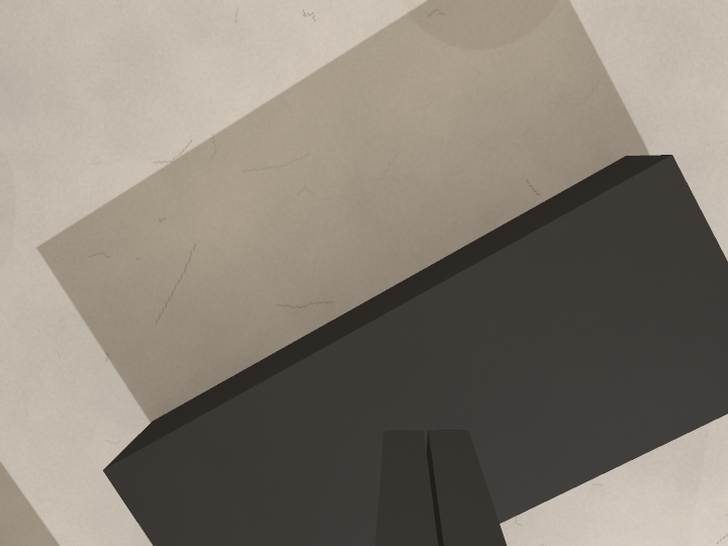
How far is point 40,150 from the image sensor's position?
168 millimetres

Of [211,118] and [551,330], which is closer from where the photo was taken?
[551,330]

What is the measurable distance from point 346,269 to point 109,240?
0.206ft

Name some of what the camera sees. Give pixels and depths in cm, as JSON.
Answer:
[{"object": "block", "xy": [473, 346], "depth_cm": 13.8}]

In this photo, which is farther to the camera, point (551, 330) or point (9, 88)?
point (9, 88)

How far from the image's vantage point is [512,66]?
155 mm

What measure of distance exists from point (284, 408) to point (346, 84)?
79 millimetres

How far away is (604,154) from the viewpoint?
0.157m

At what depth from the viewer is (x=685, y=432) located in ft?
0.452

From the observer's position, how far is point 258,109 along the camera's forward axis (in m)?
0.162

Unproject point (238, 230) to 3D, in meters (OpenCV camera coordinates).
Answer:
(-0.032, -0.011, 0.167)

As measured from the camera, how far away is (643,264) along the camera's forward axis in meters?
0.132

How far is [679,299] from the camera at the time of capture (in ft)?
0.436

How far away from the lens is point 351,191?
0.536 ft

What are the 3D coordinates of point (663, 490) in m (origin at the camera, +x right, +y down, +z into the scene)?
(0.079, 0.057, 0.170)

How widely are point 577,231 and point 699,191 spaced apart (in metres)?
0.046

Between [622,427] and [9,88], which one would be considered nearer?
[622,427]

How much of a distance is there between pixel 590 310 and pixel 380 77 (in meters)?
0.074
